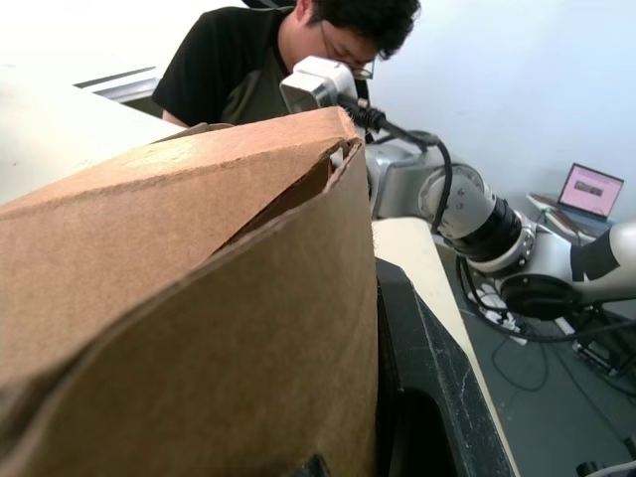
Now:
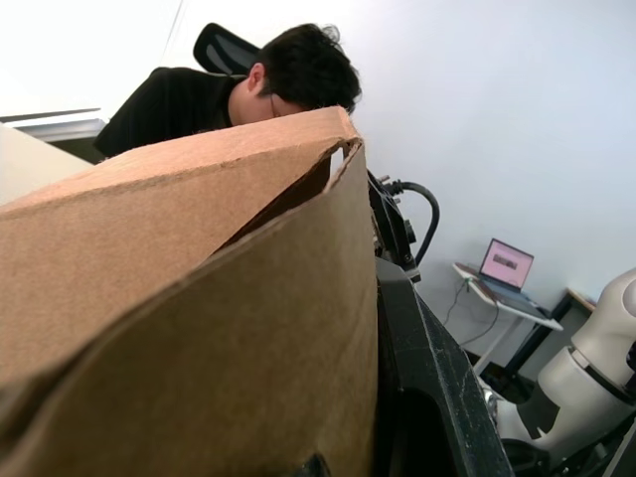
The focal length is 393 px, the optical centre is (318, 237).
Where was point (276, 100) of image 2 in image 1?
[327, 27]
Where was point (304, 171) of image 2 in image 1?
moved
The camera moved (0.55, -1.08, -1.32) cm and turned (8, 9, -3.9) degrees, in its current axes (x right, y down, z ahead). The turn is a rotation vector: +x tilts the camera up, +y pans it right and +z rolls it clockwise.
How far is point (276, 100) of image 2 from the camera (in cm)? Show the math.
Match in image 1: (327, 27)
Lens distortion: small
With the camera's turn undone = (327, 27) rotated by (-8, -9, 3.9) degrees = (278, 91)
Parallax in y = 91 - 100 = -9 px, too small to triangulate
Depth by eye: about 86.6 cm
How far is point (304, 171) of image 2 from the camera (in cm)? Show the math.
Match in image 1: it moved, so can't triangulate
Depth by eye: about 6.5 cm
